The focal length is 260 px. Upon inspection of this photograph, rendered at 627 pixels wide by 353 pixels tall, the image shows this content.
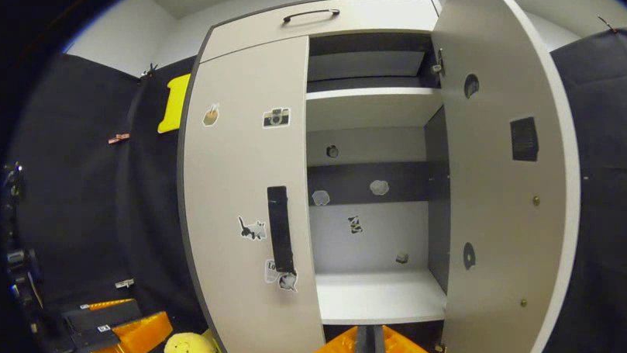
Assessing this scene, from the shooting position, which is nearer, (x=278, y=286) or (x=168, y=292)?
(x=278, y=286)

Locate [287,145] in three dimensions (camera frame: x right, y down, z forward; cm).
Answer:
(-4.3, -5.8, 40.7)

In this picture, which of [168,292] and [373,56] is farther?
[168,292]

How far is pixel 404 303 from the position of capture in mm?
419

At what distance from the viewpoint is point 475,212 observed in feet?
0.849

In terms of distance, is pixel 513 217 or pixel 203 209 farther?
pixel 203 209

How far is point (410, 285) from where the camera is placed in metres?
0.507

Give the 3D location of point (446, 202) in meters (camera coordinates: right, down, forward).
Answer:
(0.266, 0.052, 0.445)

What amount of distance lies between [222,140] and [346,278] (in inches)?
19.30

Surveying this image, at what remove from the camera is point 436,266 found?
1.696 ft

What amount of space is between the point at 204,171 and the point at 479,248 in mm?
470

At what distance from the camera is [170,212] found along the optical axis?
3.114ft

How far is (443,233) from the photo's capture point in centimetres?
47.1

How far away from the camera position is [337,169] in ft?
2.257

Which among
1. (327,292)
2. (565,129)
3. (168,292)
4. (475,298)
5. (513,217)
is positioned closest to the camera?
(565,129)

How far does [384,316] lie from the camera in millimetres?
382

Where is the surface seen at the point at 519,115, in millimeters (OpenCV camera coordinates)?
(169, -71, 155)

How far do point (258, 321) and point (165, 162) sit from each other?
34.67 inches

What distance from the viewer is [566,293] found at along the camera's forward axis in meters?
0.455

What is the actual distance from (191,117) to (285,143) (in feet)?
0.769

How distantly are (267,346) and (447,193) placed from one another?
0.539m

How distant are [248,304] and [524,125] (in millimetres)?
534

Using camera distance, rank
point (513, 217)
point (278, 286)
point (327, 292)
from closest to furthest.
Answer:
point (513, 217)
point (278, 286)
point (327, 292)
